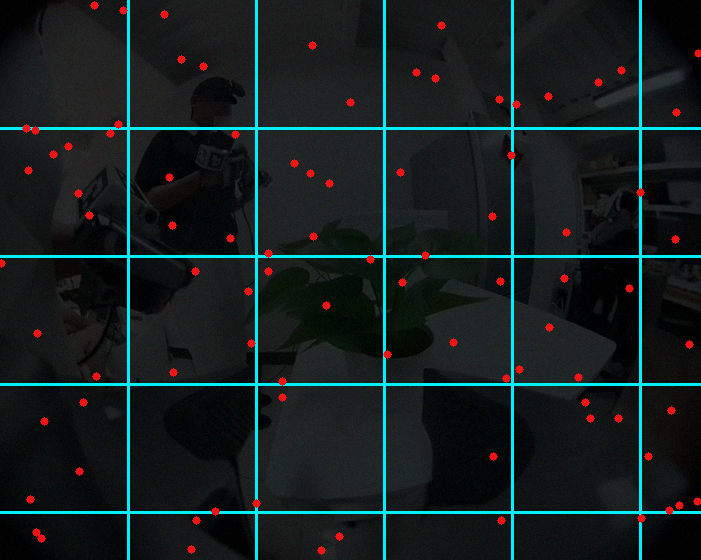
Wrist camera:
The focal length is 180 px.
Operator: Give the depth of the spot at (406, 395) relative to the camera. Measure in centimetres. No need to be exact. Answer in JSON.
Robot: {"estimate_cm": 17}
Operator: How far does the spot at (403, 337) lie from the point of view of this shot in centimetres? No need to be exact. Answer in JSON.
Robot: {"estimate_cm": 18}
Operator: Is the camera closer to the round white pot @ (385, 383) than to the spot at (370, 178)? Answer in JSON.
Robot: {"estimate": true}
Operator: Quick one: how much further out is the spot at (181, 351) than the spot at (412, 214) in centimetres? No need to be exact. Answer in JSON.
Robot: {"estimate_cm": 87}
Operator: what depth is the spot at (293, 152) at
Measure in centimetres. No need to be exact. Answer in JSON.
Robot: {"estimate_cm": 107}
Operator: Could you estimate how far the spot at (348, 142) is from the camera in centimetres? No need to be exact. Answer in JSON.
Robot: {"estimate_cm": 110}
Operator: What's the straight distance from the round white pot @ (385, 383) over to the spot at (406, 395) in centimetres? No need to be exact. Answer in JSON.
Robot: {"estimate_cm": 3}
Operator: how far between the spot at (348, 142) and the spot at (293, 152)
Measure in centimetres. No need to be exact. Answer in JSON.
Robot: {"estimate_cm": 39}
